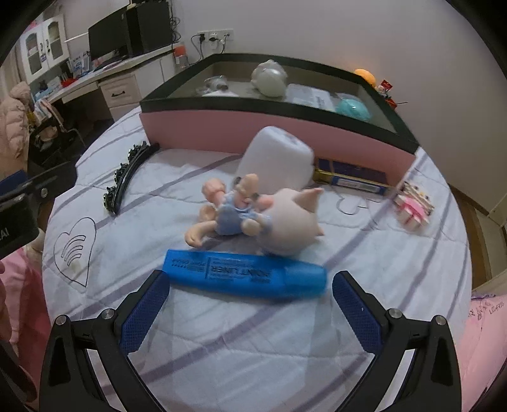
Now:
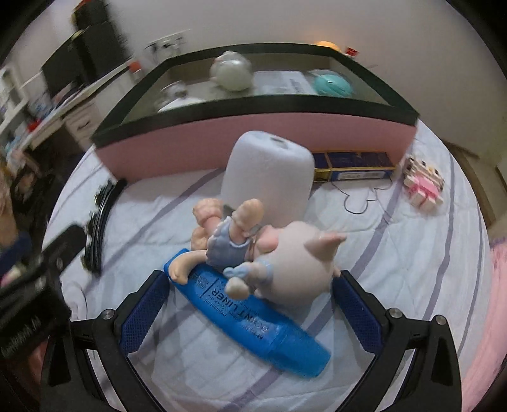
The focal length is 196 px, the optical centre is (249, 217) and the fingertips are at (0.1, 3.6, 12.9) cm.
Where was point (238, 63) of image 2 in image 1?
[276, 73]
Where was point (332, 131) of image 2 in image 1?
[340, 143]
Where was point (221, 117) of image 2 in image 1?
[253, 112]
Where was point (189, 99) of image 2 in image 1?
[228, 93]
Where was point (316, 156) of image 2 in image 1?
[322, 161]
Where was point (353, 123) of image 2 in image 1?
[360, 141]
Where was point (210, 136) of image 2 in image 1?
[240, 125]
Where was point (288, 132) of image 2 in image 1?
[303, 136]
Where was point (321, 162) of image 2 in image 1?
[325, 166]
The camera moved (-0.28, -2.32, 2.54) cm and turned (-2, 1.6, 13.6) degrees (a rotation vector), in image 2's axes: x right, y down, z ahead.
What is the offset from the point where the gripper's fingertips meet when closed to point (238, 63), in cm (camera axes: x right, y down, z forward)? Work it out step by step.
Same point in image 1: (276, 73)
Lens distortion: too large to triangulate
Depth ≈ 18.4 cm
Right of the camera ≈ -1.4 cm
Down from the camera ≈ -18.7 cm
Offset = (right, down, depth) − fingertips = (-1.4, -18.7, 18.4) − (0.1, 3.6, 12.9) = (-1.5, -22.3, 5.5) cm
Between the fingers? no
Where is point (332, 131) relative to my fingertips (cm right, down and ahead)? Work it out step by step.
Same point in image 1: (340, 143)
Lens distortion: noticeable, but triangulation still works here
Without the rotation = (340, 143) rotated by (2, -1.6, -13.6) degrees = (314, 117)
Shift in x = 314 − 332 = -18 px
Pixels from centre = 314 − 249 = 65 px
Depth = (focal length × move right − pixels from centre × move ahead) / shift = (196 × (-0.28) − 65 × 2.54) / (-18) = (-54.88 − 165.1) / (-18) = -219.98 / (-18) = 12.2 cm
Right of the camera ≈ 6.0 cm
Down from the camera ≈ -6.2 cm
Offset = (right, down, depth) − fingertips = (6.0, -6.2, 12.2) − (0.1, 3.6, 12.9) = (5.9, -9.8, -0.7) cm
Between the fingers? no
